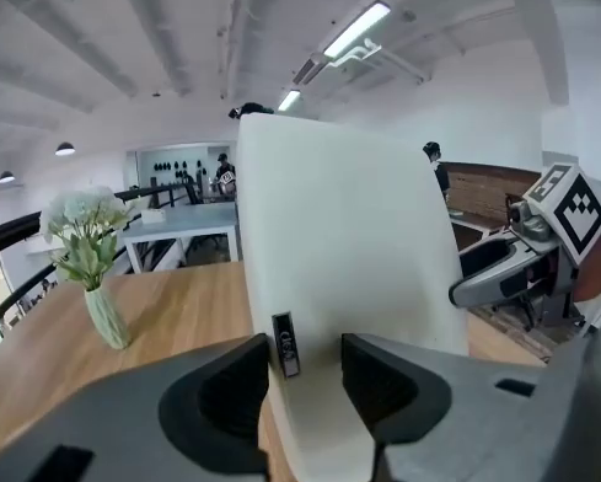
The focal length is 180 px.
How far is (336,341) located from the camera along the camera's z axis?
9.9cm

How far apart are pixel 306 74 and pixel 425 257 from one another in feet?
11.99

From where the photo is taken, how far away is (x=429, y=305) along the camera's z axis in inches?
5.04

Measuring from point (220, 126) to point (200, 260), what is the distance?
4508mm

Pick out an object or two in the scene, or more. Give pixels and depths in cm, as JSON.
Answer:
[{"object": "small black tag", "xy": [288, 344], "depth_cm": 9.2}, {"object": "white board", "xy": [353, 218], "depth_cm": 11.9}]

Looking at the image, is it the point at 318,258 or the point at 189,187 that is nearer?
the point at 318,258

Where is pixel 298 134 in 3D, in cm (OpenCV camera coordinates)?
(-0.2, -7.4, 11.9)

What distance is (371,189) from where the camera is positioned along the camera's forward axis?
5.09 inches

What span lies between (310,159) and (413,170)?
4.04 inches

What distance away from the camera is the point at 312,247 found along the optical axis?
0.350ft

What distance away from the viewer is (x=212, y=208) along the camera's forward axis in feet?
5.84

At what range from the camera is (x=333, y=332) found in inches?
3.97

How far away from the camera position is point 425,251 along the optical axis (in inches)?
5.33

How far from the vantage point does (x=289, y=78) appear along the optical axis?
3.52 m

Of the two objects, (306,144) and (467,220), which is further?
(467,220)

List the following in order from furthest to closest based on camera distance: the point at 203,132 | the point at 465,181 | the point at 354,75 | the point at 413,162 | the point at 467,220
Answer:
the point at 203,132
the point at 354,75
the point at 465,181
the point at 467,220
the point at 413,162

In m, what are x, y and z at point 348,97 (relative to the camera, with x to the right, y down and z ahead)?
(1.179, -3.565, 3.886)
